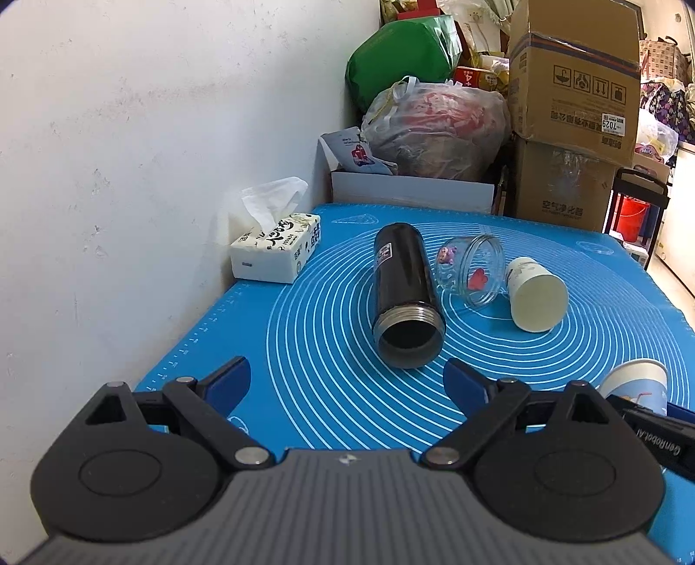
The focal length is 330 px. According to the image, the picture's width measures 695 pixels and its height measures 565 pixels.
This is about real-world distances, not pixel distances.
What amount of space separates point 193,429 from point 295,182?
42.9 cm

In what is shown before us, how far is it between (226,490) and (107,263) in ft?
0.93

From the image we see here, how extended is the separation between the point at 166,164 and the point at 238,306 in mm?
189

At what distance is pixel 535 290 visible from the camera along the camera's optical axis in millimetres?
299

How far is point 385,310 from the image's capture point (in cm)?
27.1

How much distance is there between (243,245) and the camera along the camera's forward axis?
1.324 ft

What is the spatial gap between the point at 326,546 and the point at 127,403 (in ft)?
0.23

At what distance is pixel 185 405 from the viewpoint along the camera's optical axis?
0.249ft

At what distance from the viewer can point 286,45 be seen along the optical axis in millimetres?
463

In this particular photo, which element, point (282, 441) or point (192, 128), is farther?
point (192, 128)

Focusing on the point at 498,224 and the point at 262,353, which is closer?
the point at 262,353

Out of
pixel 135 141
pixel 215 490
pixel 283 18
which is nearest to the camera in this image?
pixel 215 490

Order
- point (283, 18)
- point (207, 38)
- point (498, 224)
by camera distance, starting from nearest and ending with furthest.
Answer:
point (207, 38) → point (283, 18) → point (498, 224)

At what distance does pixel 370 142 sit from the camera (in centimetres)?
71.5

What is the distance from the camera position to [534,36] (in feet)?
1.32

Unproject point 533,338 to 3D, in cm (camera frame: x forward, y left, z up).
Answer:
(30.7, -19.9, -5.9)

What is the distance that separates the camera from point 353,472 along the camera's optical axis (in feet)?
0.18

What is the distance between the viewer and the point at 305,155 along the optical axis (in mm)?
625

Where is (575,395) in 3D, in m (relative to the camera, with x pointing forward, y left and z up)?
(0.076, -0.068, -0.034)

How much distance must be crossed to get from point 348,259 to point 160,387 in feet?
1.02

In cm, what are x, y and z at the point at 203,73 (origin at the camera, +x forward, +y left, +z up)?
(30.7, 17.9, 25.8)

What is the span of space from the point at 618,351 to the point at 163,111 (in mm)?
569

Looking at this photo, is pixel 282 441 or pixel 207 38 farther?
pixel 207 38
